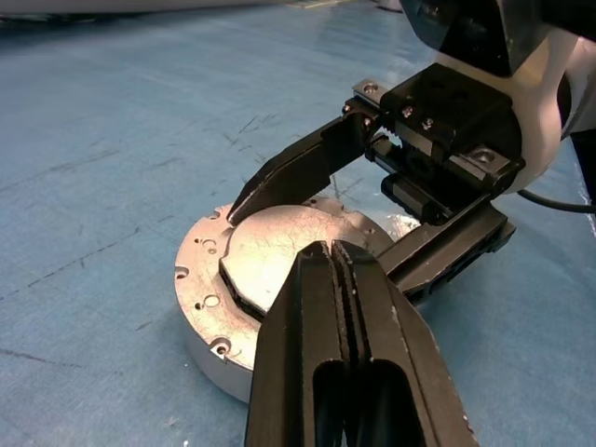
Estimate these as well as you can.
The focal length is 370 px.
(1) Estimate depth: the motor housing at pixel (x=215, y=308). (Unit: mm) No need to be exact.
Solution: 127 millimetres
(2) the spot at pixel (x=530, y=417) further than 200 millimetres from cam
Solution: No
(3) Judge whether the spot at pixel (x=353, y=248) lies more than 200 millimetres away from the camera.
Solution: No
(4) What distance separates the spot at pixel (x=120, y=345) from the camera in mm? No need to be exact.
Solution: 146 millimetres
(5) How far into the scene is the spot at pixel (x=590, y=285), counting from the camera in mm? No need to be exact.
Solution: 215 millimetres
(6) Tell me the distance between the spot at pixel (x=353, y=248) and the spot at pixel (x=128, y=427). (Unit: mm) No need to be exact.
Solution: 100 millimetres
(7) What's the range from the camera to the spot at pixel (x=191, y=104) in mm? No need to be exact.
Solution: 339 millimetres
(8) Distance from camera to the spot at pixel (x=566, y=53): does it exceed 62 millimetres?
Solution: Yes
